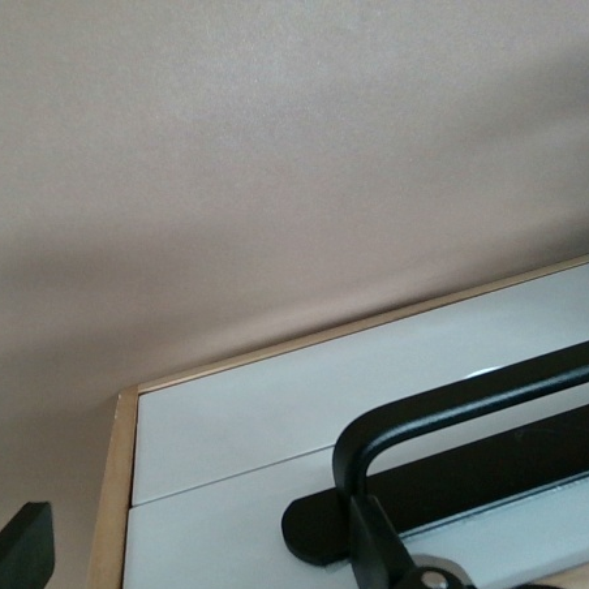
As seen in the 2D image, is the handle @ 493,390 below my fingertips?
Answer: no
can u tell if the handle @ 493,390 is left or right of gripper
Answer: right
